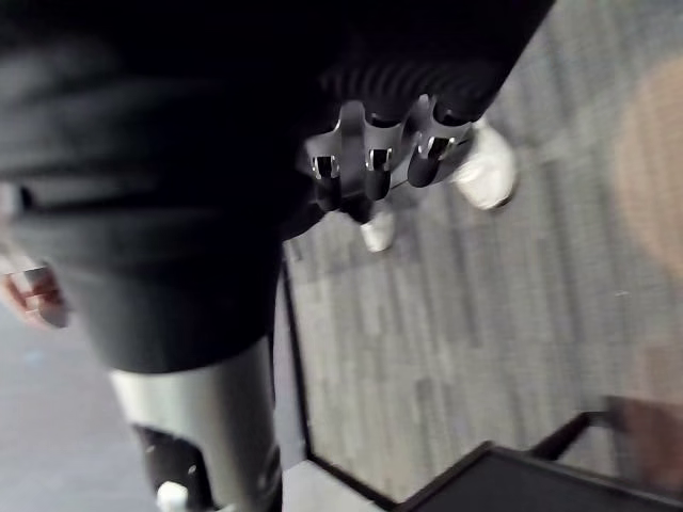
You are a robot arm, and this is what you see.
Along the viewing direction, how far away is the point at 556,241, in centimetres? Looks like 61.6cm.
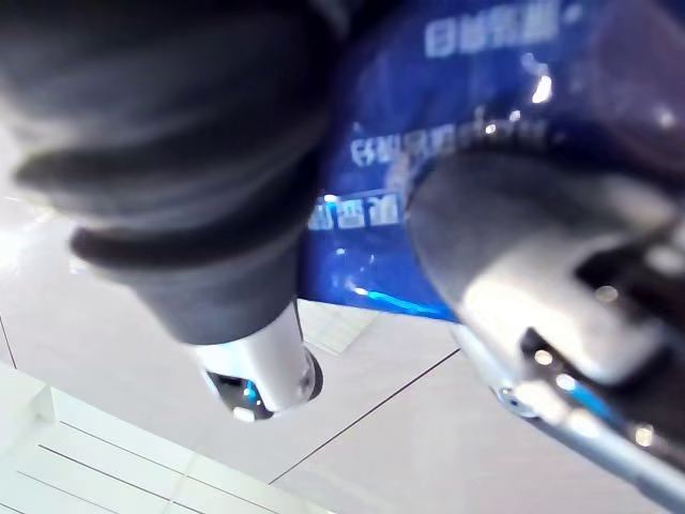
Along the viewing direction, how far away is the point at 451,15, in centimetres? Looks like 13.1cm.
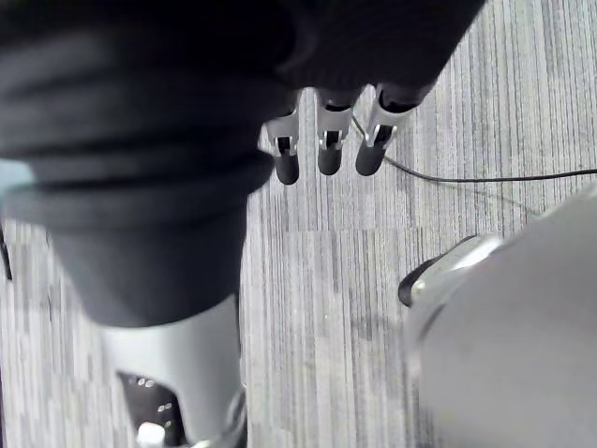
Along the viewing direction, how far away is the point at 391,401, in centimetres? Looks like 61.4cm.
